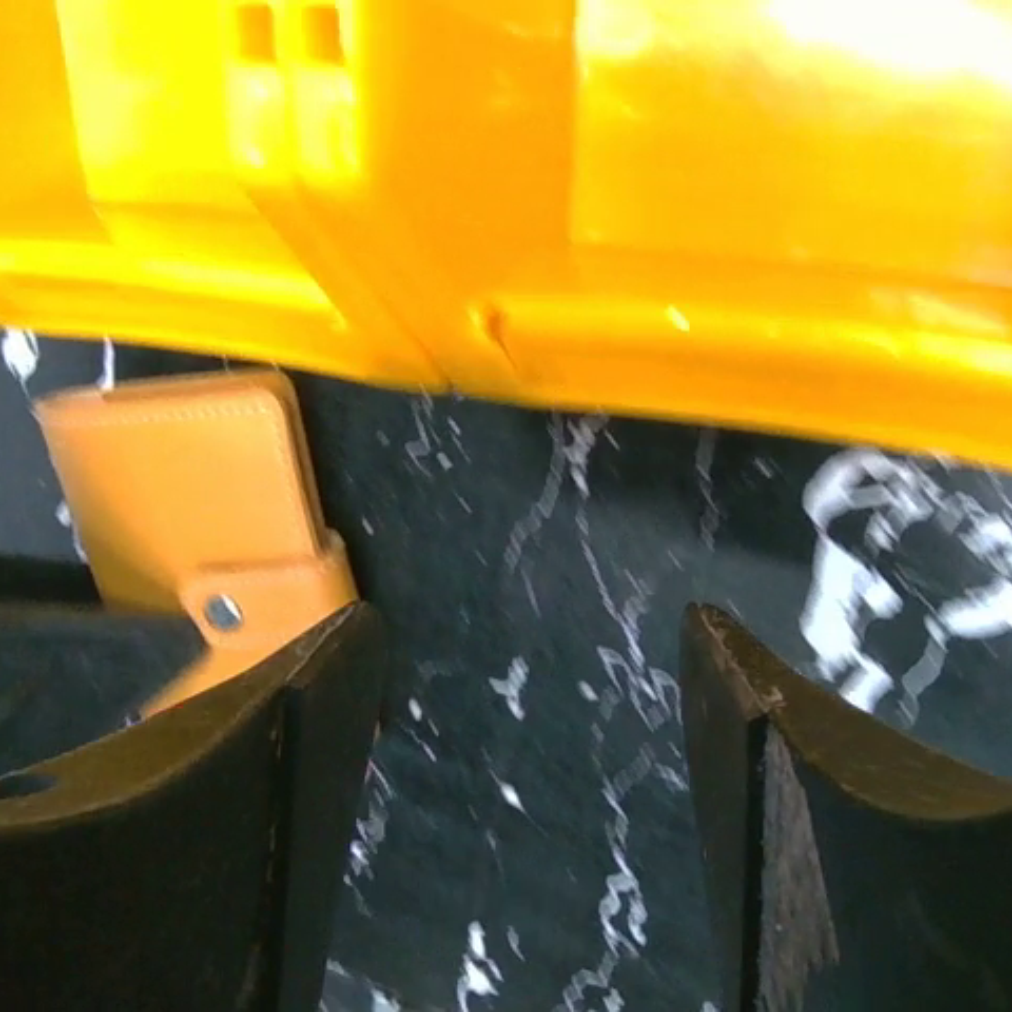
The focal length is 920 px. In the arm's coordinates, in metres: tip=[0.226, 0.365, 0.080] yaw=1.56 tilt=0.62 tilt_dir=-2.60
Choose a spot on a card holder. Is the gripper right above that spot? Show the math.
Card holder: at (184, 475)
Where the gripper would land: (630, 504)
Gap right in the image ~ -0.102 m
Gap up in the image ~ 0.003 m
Image right, in the arm's axes = (cos(yaw), sin(yaw)) = (cos(1.56), sin(1.56)) = (0.011, 1.000)
Image up, in the arm's axes = (-sin(yaw), cos(yaw)) = (-1.000, 0.011)
Move = gap right * image right + gap up * image up = -0.102 * (0.011, 1.000) + 0.003 * (-1.000, 0.011) = (-0.004, -0.102) m
Target = tip + move = (0.226, 0.365) + (-0.004, -0.102) = (0.222, 0.263) m
Length of the move = sqrt((-0.004)**2 + (-0.102)**2) = 0.102 m
Lined up (within 0.02 m)? 0.102 >= 0.02, so no
